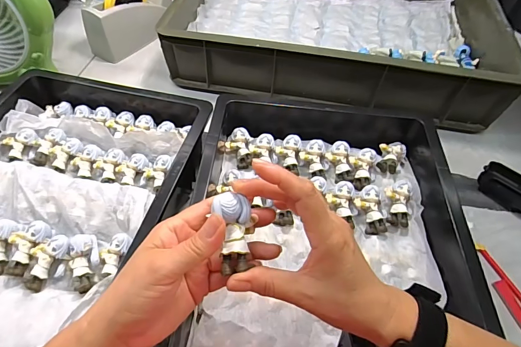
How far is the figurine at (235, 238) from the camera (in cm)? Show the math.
Edges: (228, 191), (241, 272)
Physical span ≈ 6.4 cm
Span in the image = √((241 - 228)² + (272 - 191)²) = 82 px
Focal length ≈ 350 px
Distance from the camera = focal length · physical span / span in the image = 350 · 6.4 / 82 = 27.3 cm
